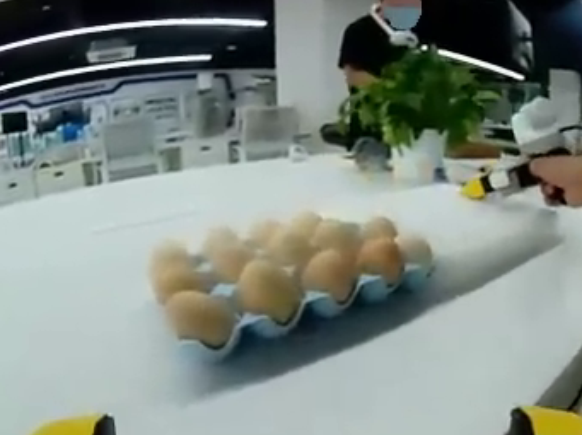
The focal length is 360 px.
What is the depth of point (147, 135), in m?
2.467
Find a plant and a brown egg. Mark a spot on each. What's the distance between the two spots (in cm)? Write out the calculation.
Plant: at (425, 92), depth ≈ 75.0 cm
Brown egg: at (331, 272), depth ≈ 26.4 cm
Difference across the image ≈ 45.1 cm
Depth difference = 75.0 - 26.4 = 48.6 cm
Total distance = √(difference across the image² + depth difference²) = √(45.1² + 48.6²) = 66.3 cm
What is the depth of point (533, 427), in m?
0.084
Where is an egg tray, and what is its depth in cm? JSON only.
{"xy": [372, 289], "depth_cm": 28.5}
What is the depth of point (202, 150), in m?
2.697
